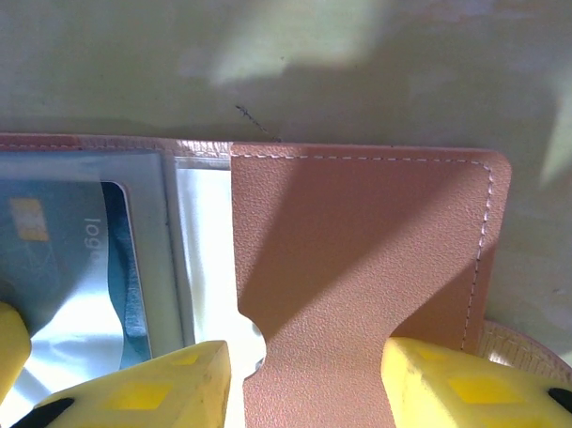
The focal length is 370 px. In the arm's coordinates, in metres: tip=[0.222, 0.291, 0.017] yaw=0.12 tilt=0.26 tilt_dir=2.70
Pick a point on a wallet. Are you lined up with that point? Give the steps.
Wallet: at (363, 245)
Where the gripper would land: (310, 355)
Gap right in the image: about 0.013 m
Gap up in the image: about 0.031 m
Image right, in the arm's axes = (cos(yaw), sin(yaw)) = (cos(0.12), sin(0.12)) = (0.993, 0.120)
Image up, in the arm's axes = (-sin(yaw), cos(yaw)) = (-0.120, 0.993)
Move = gap right * image right + gap up * image up = 0.013 * (0.993, 0.120) + 0.031 * (-0.120, 0.993) = (0.009, 0.032) m
Target = tip + move = (0.222, 0.291) + (0.009, 0.032) = (0.231, 0.323) m
Distance to move = sqrt(0.009^2 + 0.032^2) = 0.033 m
Lined up (within 0.02 m)? 0.033 >= 0.02, so no
